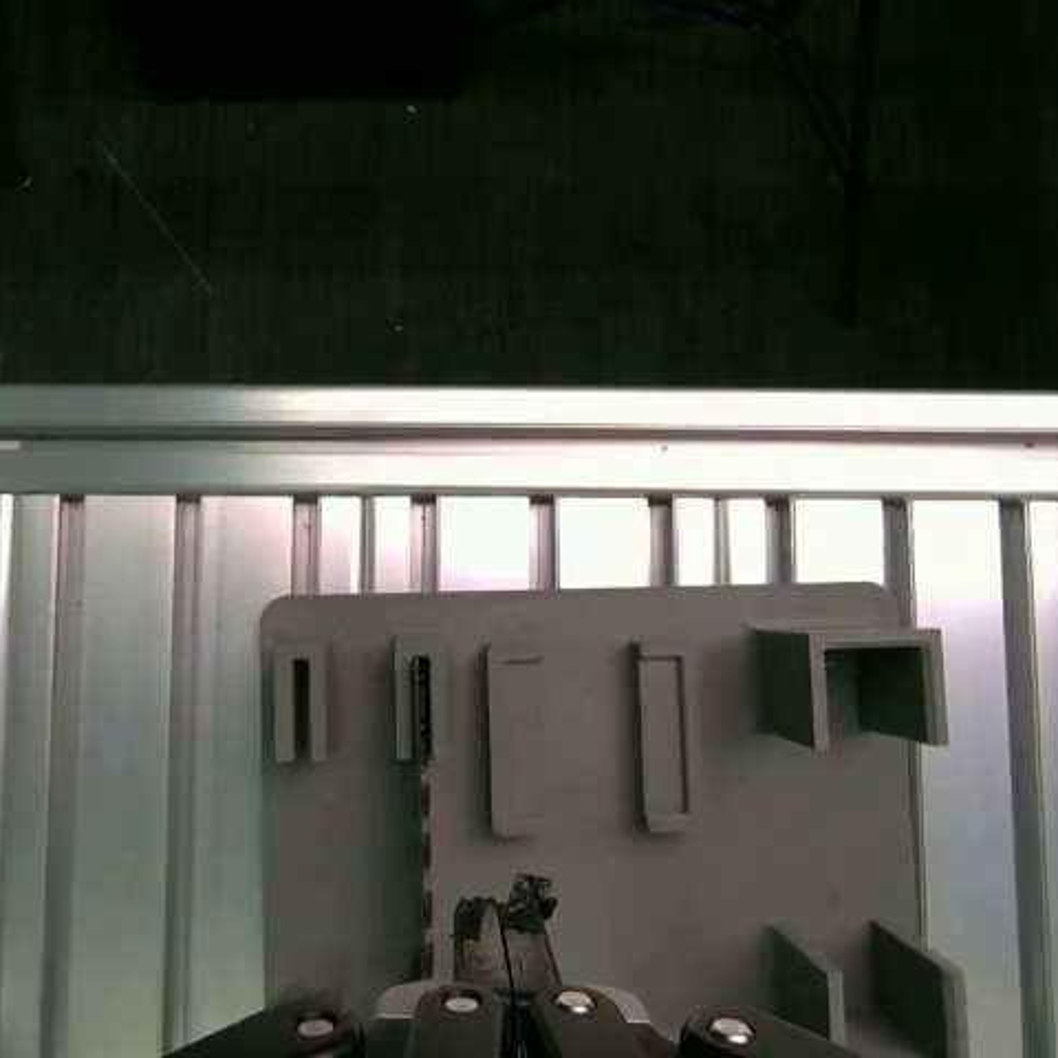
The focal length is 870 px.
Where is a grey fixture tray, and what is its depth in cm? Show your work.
Location: (688, 754)
Edges: (265, 827), (915, 820)
Size in the image = sqrt((915 - 265)^2 + (827 - 820)^2) = 650 px
Real size: about 20.9 cm
Distance = focal length * real size / size in the image = 870 * 20.9 / 650 = 28.0 cm
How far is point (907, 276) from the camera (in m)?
1.08
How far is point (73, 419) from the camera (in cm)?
29.1
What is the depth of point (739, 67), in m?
1.12
